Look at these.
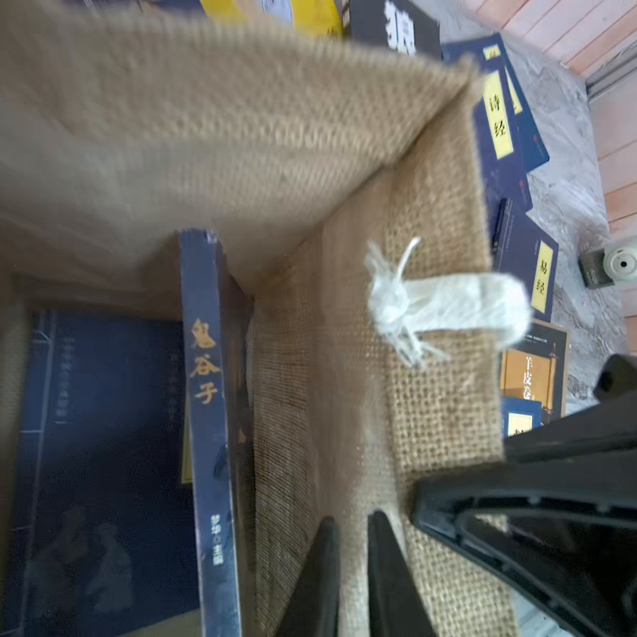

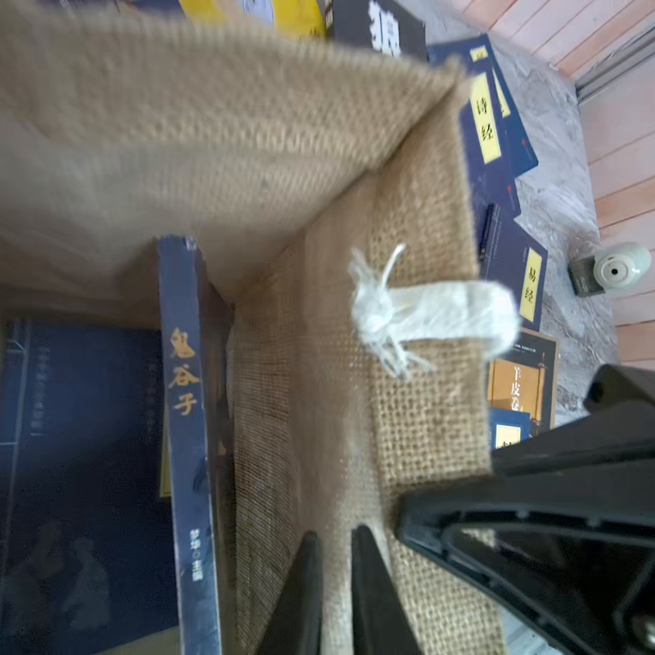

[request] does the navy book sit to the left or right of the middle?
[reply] Left.
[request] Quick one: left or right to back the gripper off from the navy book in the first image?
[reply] Right.
